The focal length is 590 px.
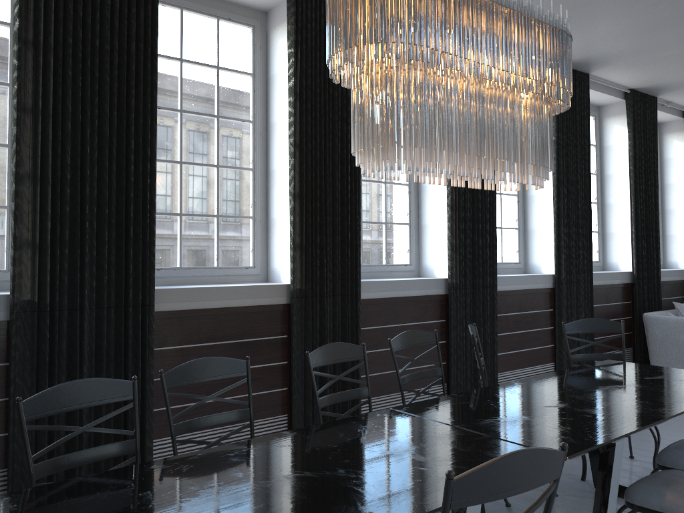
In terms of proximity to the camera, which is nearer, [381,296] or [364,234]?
[381,296]

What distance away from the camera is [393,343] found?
133 inches

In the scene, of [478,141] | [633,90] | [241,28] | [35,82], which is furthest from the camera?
[633,90]

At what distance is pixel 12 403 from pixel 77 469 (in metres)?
0.48

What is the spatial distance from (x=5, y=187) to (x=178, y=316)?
47.2 inches

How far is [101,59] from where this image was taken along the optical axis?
324 centimetres

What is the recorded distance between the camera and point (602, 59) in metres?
5.77

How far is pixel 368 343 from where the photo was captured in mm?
4388

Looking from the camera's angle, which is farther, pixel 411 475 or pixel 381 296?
pixel 381 296

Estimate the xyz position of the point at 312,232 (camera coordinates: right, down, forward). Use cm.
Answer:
(-20, 0, 403)

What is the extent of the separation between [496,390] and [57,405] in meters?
2.05

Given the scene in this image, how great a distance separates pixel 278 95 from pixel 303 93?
27cm

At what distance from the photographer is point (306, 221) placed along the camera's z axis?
4.01m

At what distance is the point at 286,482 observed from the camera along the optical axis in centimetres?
180

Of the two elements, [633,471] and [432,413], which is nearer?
[432,413]

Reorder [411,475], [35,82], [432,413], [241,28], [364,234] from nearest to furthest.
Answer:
[411,475] < [432,413] < [35,82] < [241,28] < [364,234]

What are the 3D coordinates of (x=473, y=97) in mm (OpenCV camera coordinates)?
(506, -518, 2272)

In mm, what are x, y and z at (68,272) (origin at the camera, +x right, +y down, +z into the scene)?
(-1436, 211, 3108)

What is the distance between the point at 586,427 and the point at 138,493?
5.58 feet

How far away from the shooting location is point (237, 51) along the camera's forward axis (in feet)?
13.9

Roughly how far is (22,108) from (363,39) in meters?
1.98

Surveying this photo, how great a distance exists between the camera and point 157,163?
3.84m

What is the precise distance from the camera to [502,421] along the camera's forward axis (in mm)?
2457
